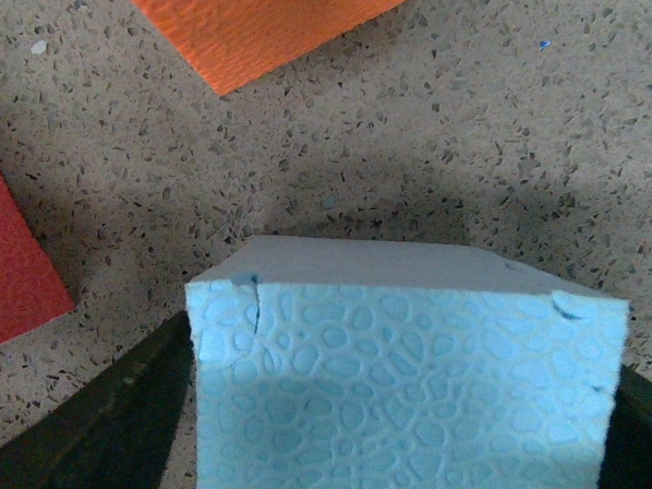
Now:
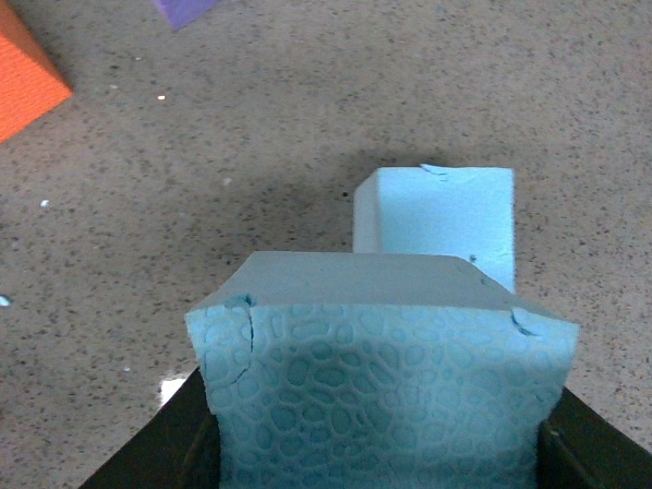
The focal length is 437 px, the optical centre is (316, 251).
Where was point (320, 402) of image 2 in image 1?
moved
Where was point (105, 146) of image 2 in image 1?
[462, 113]
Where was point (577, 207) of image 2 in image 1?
out of view
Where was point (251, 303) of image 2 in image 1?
moved
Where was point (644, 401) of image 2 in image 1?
out of view
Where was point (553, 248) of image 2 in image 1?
out of view
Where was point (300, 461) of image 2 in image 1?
moved
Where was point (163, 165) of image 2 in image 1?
[558, 167]
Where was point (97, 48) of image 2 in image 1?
out of view
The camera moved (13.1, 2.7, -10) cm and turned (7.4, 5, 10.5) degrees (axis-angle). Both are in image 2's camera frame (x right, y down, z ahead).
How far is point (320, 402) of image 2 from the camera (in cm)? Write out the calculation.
In image 1: it moved, so can't triangulate
Depth by eye ≈ 6.9 cm
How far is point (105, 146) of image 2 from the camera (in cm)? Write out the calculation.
In image 1: (462, 113)
Lens distortion: small
Corrected for the turn = (462, 113) rotated by (-7.4, -5, -10.5) degrees = (396, 156)
Parallax in x = 396 − 105 = 291 px
Pixels from centre = 396 − 316 = 80 px
Depth = (focal length × move right − pixels from centre × move ahead) / parallax = (437 × 13.1 − 80 × (-10)) / 291 = (5724.7 − (-800)) / 291 = 6524.7 / 291 = 22.4 cm
